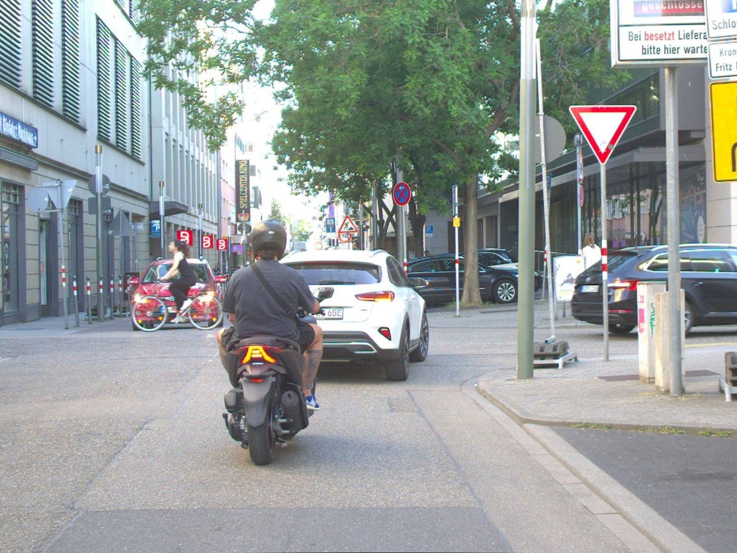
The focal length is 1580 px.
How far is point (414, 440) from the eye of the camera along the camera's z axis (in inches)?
497

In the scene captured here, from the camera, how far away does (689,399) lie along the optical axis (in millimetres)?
14471

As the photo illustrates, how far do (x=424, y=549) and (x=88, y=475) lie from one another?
10.6 feet

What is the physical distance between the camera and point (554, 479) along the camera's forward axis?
10.7 m

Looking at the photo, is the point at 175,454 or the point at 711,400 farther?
the point at 711,400

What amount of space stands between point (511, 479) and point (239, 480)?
1.82 meters

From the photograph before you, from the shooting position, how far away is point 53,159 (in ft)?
135

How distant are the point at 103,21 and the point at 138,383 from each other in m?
35.1

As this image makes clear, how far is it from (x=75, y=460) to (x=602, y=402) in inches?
221

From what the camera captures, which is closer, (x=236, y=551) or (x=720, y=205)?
(x=236, y=551)

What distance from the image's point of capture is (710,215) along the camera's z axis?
41.5 m

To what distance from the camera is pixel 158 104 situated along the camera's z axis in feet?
223

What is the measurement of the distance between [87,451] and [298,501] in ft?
8.89

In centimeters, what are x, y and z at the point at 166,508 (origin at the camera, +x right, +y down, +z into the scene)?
(-121, 138, 946)

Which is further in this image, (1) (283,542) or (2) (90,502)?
(2) (90,502)

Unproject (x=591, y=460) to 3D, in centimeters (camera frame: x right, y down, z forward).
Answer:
(161, 132, 1140)

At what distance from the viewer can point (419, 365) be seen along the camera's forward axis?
18035mm

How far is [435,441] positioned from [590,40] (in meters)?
21.2

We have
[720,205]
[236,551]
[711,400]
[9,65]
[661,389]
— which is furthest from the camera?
[720,205]

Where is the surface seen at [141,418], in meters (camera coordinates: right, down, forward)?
(-2.00, 1.25, 13.93)

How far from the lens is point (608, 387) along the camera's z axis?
1642 cm

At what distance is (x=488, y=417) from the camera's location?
1449cm

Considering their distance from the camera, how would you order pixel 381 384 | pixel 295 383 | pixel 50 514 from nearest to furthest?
pixel 50 514
pixel 295 383
pixel 381 384
